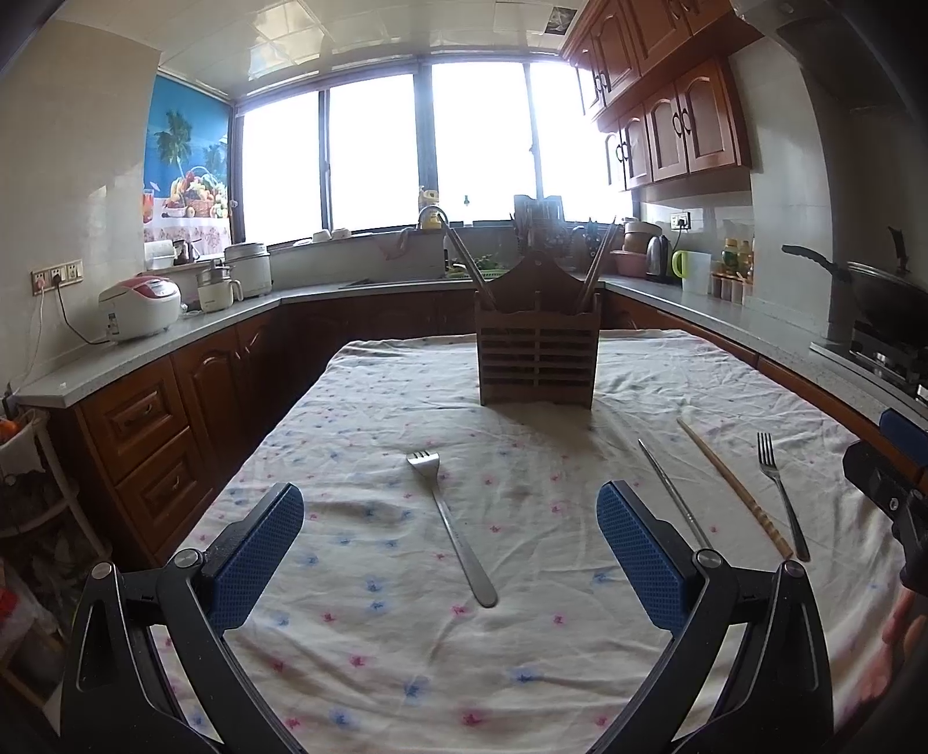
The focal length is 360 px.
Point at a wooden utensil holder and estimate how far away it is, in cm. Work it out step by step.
Location: (533, 357)
Edges: (478, 354), (596, 351)
Size in the image = √((596 - 478)² + (354 - 351)²) = 118 px
Real size ≈ 14.1 cm
Depth = focal length · real size / size in the image = 360 · 14.1 / 118 = 43.0 cm
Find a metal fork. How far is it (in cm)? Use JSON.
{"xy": [423, 461], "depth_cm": 30.7}
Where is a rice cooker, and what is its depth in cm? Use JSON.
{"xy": [143, 304], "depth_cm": 84.0}
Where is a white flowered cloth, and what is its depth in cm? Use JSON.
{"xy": [369, 642], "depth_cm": 15.4}
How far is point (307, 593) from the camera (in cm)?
18.6
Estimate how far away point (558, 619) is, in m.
0.162
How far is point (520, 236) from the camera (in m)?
1.656
